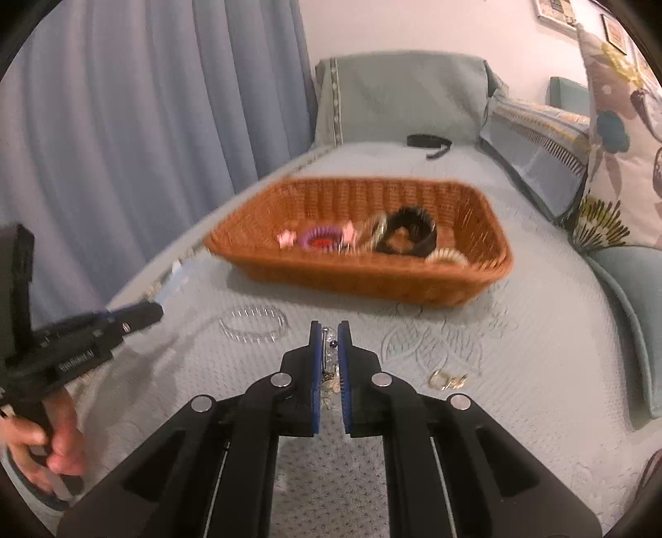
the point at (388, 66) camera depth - 32.6 in.
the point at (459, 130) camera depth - 33.2 in.
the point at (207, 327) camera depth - 9.3 in.
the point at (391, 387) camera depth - 3.0 in.
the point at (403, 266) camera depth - 6.9 in.
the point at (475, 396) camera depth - 5.7 in.
